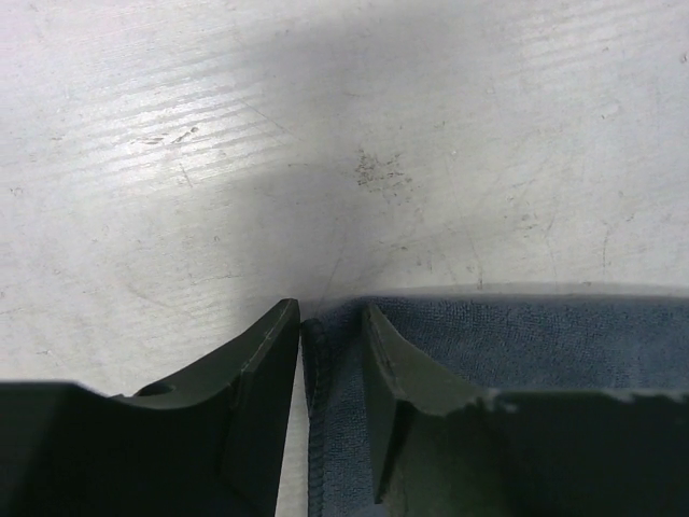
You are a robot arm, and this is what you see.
The spot at 162,322 lies at roughly 5.9 in from the camera.
The spot at 574,253 lies at roughly 6.2 in from the camera.
The spot at 664,36 lies at roughly 5.3 in from the camera.
The spot at 444,159 lies at roughly 5.6 in from the camera.
The spot at 629,362 lies at roughly 6.8 in from the camera.
The spot at 532,56 lies at roughly 5.3 in from the camera.
Along the camera's viewing axis, the spot at 55,95 is 4.8 in out.
Going straight from the spot at 55,95 to the spot at 444,159 covers 4.7 in.
